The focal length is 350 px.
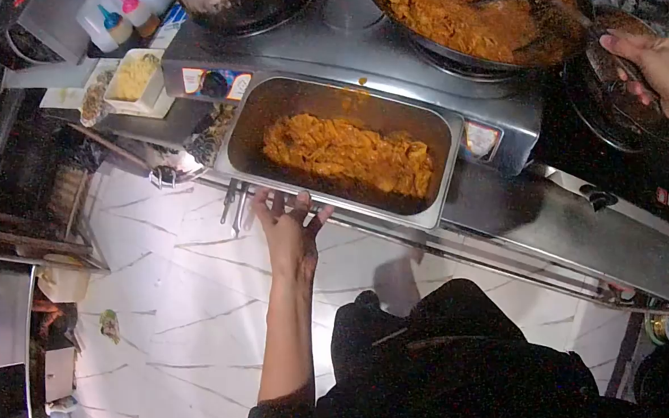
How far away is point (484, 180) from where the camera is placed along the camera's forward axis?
0.552m

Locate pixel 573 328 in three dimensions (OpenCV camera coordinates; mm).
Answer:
(1123, 544, 1284)

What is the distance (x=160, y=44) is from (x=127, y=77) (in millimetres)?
142

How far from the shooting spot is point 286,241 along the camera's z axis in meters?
0.392

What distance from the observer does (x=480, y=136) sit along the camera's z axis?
50.1 centimetres

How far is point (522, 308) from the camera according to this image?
1496 mm

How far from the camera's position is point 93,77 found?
0.794 m

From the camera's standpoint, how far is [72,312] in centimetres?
167.2

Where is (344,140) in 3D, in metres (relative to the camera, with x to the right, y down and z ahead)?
(0.015, -0.110, 0.554)

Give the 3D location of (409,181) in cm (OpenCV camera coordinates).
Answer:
(11.3, -4.3, 52.3)

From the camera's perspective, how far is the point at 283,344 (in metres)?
0.384

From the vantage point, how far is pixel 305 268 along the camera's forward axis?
0.400m

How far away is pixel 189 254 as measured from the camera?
154.3cm

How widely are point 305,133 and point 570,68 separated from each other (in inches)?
18.63

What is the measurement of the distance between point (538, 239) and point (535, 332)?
1.238m

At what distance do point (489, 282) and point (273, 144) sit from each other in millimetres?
1095

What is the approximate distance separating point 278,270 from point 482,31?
49.3 cm
